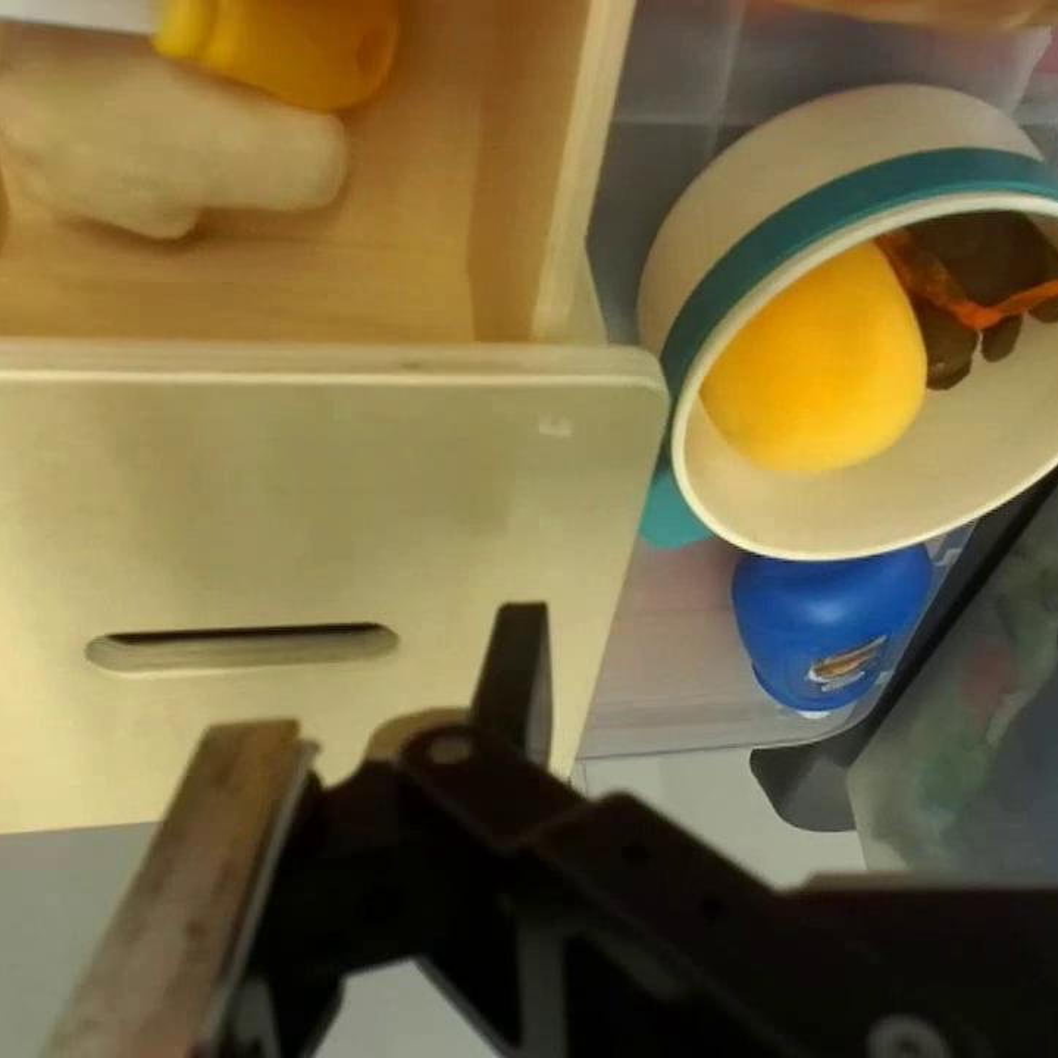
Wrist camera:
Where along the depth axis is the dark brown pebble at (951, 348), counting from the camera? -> In camera coordinates, the dark brown pebble at (951, 348) has a depth of 30.8 cm.
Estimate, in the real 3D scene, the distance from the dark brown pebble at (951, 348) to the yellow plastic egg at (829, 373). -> Measured point to point, the dark brown pebble at (951, 348) and the yellow plastic egg at (829, 373) are 5.8 cm apart.
